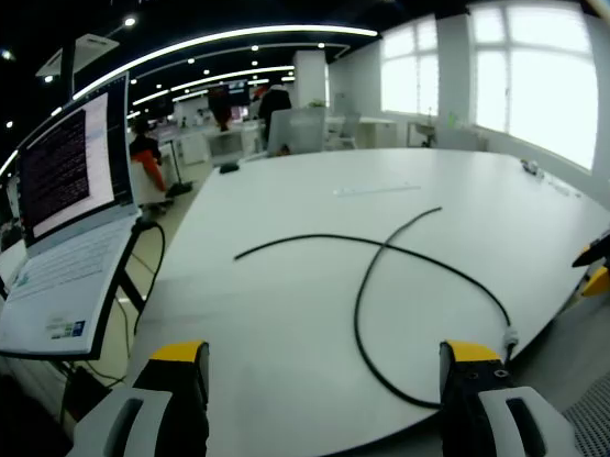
Less than 23 centimetres from the camera: is that where pixel (423, 220) is? Answer yes or no.
No
Compared with pixel (272, 127), is pixel (386, 372) closer to the camera? Answer yes or no.
Yes
Find the distance between pixel (213, 419) and the camera. Round it.
18 centimetres
the camera and pixel (179, 241) more than 100 centimetres apart? Answer yes or no.
No
What distance separates pixel (291, 135) from the camera? Round it.
155 centimetres
Estimate how far from the lens pixel (429, 196) is. Round it.
55 centimetres
How long would a straight line from pixel (213, 419) to pixel (179, 241) be? Round it.
41 centimetres
I'd like to know the distance between pixel (423, 220) and pixel (386, 372). Round it.
35 centimetres
